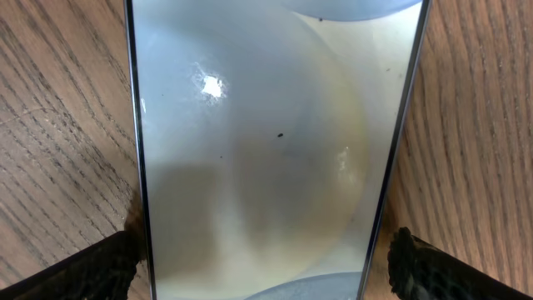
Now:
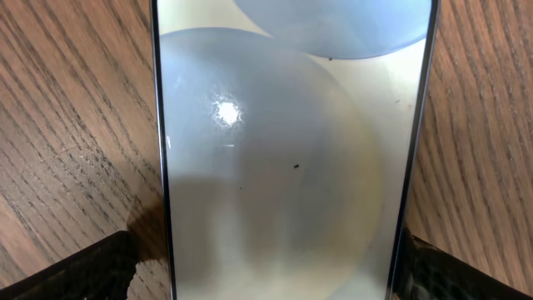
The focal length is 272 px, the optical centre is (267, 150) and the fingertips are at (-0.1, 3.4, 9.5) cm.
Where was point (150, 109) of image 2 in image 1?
[123, 69]
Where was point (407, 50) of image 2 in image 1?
[402, 14]
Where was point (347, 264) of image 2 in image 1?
[331, 237]
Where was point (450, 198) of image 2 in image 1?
[433, 173]
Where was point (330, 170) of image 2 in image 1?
[315, 140]
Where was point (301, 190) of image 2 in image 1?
[284, 160]
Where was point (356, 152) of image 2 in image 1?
[342, 123]
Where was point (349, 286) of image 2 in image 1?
[332, 255]
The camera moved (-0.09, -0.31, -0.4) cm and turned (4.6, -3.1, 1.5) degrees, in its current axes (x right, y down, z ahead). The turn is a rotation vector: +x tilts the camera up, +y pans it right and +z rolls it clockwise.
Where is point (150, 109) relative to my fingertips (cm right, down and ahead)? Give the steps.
In image 1: (123, 69)
Lens distortion: small
With the camera's turn undone = (123, 69) rotated by (-4.6, 3.1, -1.5) degrees = (142, 97)
Shift in y = 97 - 109 = -12 px
Pixels from centre = 97 - 150 = -53 px
Depth = (focal length · move down - pixels from centre · move ahead) / shift = (272 · (-0.31) - (-53) · (-0.4)) / (-12) = (-84.32 - 21.2) / (-12) = -105.52 / (-12) = 8.8 cm
Right of the camera = (x - centre x) · depth / focal length = (150 - 267) · 8.8 / 272 = -3.8 cm
Down from the camera = (y - centre y) · depth / focal length = (109 - 150) · 8.8 / 272 = -1.3 cm
From the fingertips = (right, down, depth) - fingertips = (-3.8, -1.3, 8.8) - (-0.1, 3.4, 9.5) = (-3.7, -4.7, -0.7) cm
Between the fingers? no
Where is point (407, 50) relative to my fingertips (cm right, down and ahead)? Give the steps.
In image 1: (402, 14)
Lens distortion: small
With the camera's turn undone = (402, 14) rotated by (-4.6, 3.1, -1.5) degrees = (412, 33)
Shift in y = 33 - 50 = -17 px
Pixels from centre = 33 - 150 = -117 px
Depth = (focal length · move down - pixels from centre · move ahead) / shift = (272 · (-0.31) - (-117) · (-0.4)) / (-17) = (-84.32 - 46.8) / (-17) = -131.12 / (-17) = 7.7 cm
Right of the camera = (x - centre x) · depth / focal length = (407 - 267) · 7.7 / 272 = 4.0 cm
Down from the camera = (y - centre y) · depth / focal length = (50 - 150) · 7.7 / 272 = -2.8 cm
From the fingertips = (right, down, depth) - fingertips = (4.0, -2.8, 7.7) - (-0.1, 3.4, 9.5) = (4.1, -6.2, -1.8) cm
Between the fingers? no
